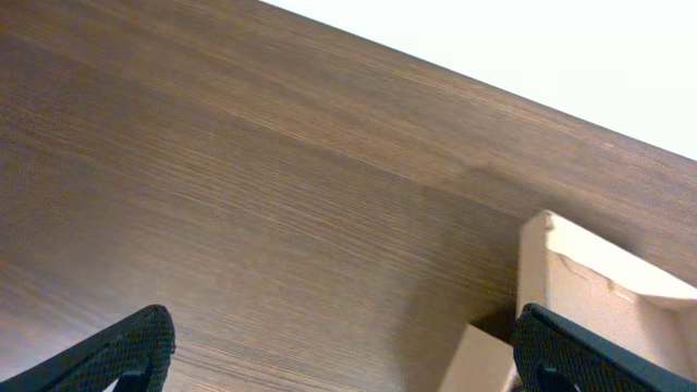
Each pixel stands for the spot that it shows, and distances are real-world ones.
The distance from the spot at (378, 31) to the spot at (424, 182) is 189 mm.
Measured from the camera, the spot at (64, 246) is 375 mm away.
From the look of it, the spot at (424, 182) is 421 mm from the camera.
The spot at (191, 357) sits 371 mm from the camera.
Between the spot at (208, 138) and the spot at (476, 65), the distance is 326 mm.
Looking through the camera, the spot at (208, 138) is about 405 mm away.
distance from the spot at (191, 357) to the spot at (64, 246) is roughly 181 mm
